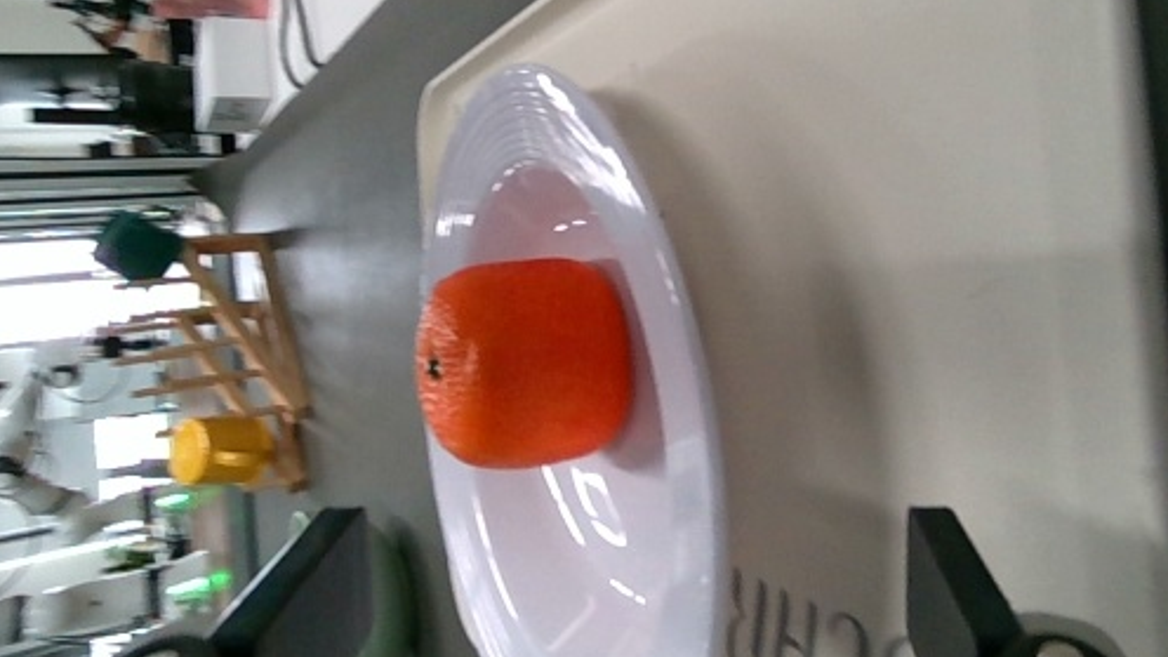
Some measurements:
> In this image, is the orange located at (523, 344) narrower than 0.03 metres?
No
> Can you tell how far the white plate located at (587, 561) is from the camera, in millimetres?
Around 338 millimetres
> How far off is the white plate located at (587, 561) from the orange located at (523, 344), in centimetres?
Around 11.3 centimetres
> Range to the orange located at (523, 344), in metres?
Around 0.271 metres
